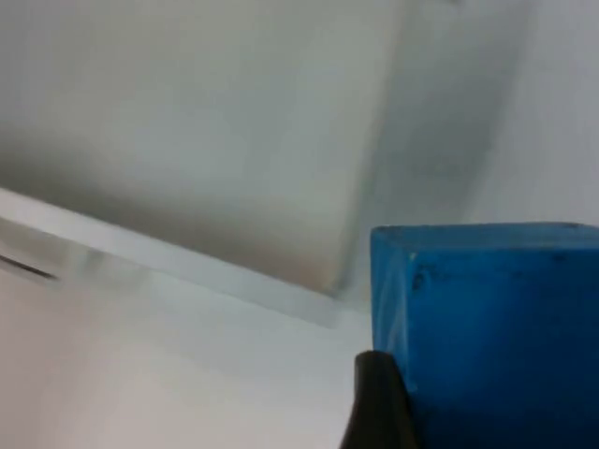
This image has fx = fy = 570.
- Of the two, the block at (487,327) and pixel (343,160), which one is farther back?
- pixel (343,160)
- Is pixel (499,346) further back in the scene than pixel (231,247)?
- no
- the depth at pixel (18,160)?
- roughly 31.1 centimeters
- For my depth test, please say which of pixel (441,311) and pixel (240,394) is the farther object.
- pixel (240,394)
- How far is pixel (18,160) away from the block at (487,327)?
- roughly 28.8 centimeters
